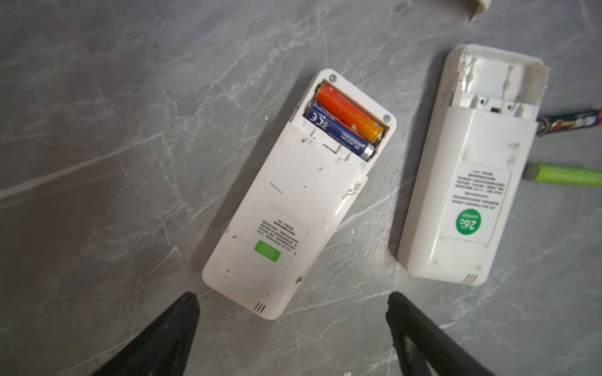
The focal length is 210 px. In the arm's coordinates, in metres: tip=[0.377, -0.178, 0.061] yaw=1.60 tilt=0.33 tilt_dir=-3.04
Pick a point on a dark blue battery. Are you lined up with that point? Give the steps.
Dark blue battery: at (318, 115)
Spot straight below the gripper: (293, 267)
Offset right in the image: about 0.014 m
Offset up in the image: about 0.082 m
Image right, in the arm's axes = (cos(yaw), sin(yaw)) = (cos(1.60), sin(1.60)) = (-0.029, 1.000)
Image up, in the arm's axes = (-sin(yaw), cos(yaw)) = (-1.000, -0.029)
Move = offset right * image right + offset up * image up = 0.014 * (-0.029, 1.000) + 0.082 * (-1.000, -0.029) = (-0.082, 0.012) m
Target = tip + move = (0.377, -0.178) + (-0.082, 0.012) = (0.295, -0.166) m
Length of the move = sqrt((-0.082)^2 + 0.012^2) = 0.083 m
Lined up (within 0.02 m)? 0.083 >= 0.02, so no
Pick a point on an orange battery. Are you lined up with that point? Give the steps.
Orange battery: at (354, 118)
Spot straight below the gripper: (293, 267)
Offset right in the image: about 0.034 m
Offset up in the image: about 0.081 m
Image right, in the arm's axes = (cos(yaw), sin(yaw)) = (cos(1.60), sin(1.60)) = (-0.029, 1.000)
Image up, in the arm's axes = (-sin(yaw), cos(yaw)) = (-1.000, -0.029)
Move = offset right * image right + offset up * image up = 0.034 * (-0.029, 1.000) + 0.081 * (-1.000, -0.029) = (-0.082, 0.032) m
Target = tip + move = (0.377, -0.178) + (-0.082, 0.032) = (0.295, -0.146) m
Length of the move = sqrt((-0.082)^2 + 0.032^2) = 0.088 m
Lined up (within 0.02 m)? 0.088 >= 0.02, so no
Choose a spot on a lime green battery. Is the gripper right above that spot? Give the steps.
Lime green battery: at (540, 173)
Spot straight below the gripper: (293, 267)
Offset right in the image: about 0.152 m
Offset up in the image: about 0.051 m
Image right, in the arm's axes = (cos(yaw), sin(yaw)) = (cos(1.60), sin(1.60)) = (-0.029, 1.000)
Image up, in the arm's axes = (-sin(yaw), cos(yaw)) = (-1.000, -0.029)
Move = offset right * image right + offset up * image up = 0.152 * (-0.029, 1.000) + 0.051 * (-1.000, -0.029) = (-0.055, 0.151) m
Target = tip + move = (0.377, -0.178) + (-0.055, 0.151) = (0.322, -0.027) m
Length of the move = sqrt((-0.055)^2 + 0.151^2) = 0.161 m
Lined up (within 0.02 m)? 0.161 >= 0.02, so no
